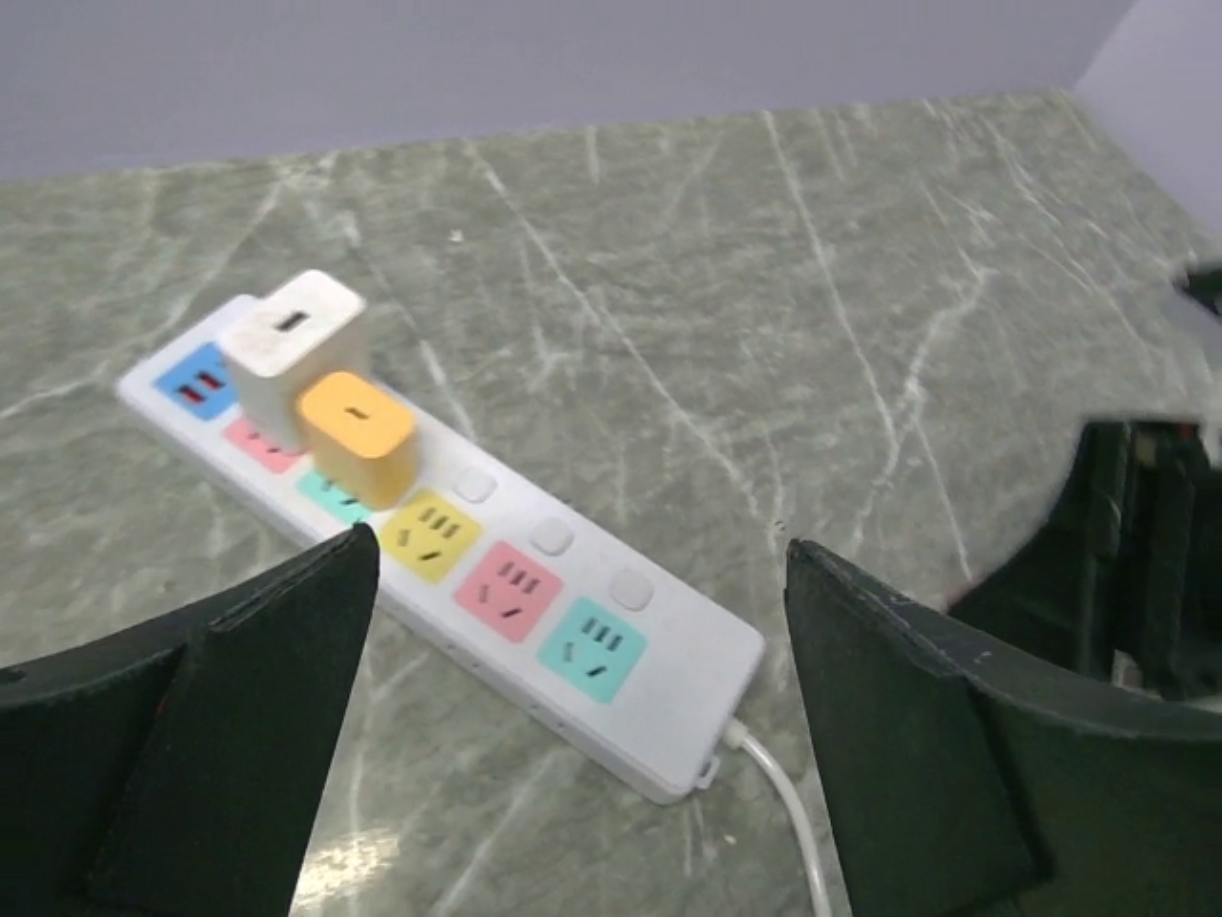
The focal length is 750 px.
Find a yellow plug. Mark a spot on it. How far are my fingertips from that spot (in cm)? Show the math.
Where the fingertips would meet: at (578, 552), depth ≈ 14.9 cm
Yellow plug: at (358, 430), depth ≈ 28.7 cm
Forward = object depth − fingertip depth = 28.7 − 14.9 = 13.8 cm
Right of the fingertips ≈ -9.0 cm
Down from the fingertips ≈ -3.0 cm
Straight-line distance = √(forward² + right² + down²) = √(13.8² + (-9.0)² + (-3.0)²) = 16.7 cm
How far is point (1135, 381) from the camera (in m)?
0.494
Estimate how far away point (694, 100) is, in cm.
55.5
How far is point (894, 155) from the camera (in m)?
0.583
